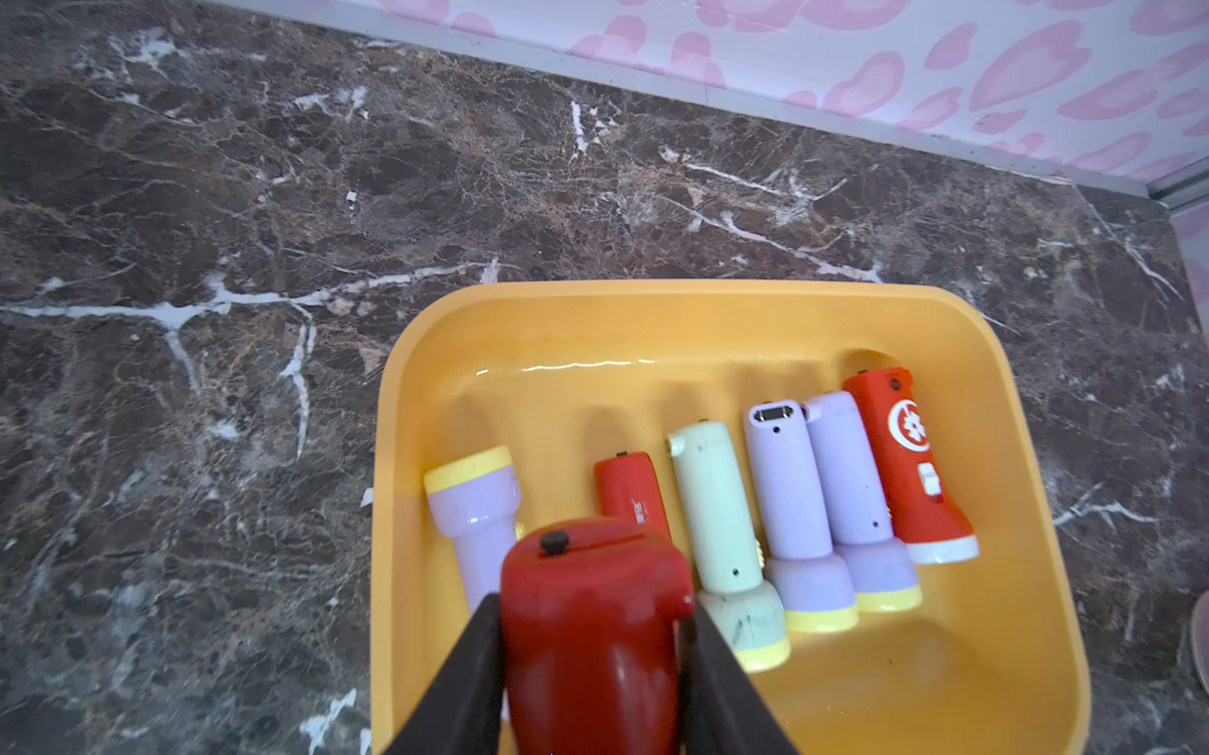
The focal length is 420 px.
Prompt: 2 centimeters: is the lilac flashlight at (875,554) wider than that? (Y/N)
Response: Y

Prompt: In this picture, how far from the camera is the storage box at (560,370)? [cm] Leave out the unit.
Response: 26.5

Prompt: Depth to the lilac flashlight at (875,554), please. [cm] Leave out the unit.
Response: 24.3

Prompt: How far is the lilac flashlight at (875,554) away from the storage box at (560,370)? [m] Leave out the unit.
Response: 0.209

